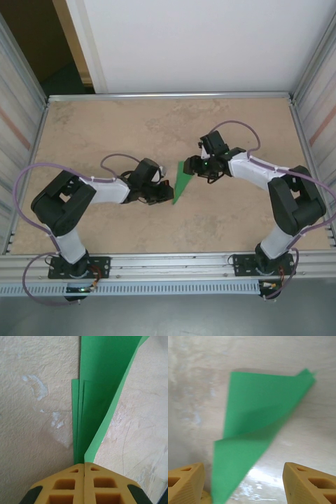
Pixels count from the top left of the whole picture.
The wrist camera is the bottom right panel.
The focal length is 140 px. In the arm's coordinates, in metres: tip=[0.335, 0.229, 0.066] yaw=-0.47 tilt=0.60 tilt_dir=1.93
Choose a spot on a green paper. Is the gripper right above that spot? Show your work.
Green paper: pixel (261, 402)
Where the gripper would land: (268, 448)
Error right in the picture ≈ -0.007 m
Error up in the picture ≈ 0.047 m
Picture right, in the arm's axes = (cos(yaw), sin(yaw)) = (cos(-0.47), sin(-0.47)) = (0.892, -0.453)
Picture up, in the arm's axes = (-sin(yaw), cos(yaw)) = (0.453, 0.892)
Move = error right × picture right + error up × picture up = -0.007 × (0.892, -0.453) + 0.047 × (0.453, 0.892) = (0.015, 0.045) m
Goal = tip + move = (0.335, 0.229) + (0.015, 0.045) = (0.350, 0.274) m
Length of the move = √(0.015² + 0.045²) = 0.047 m
Lined up (within 0.02 m)? 0.047 ≥ 0.02, so no
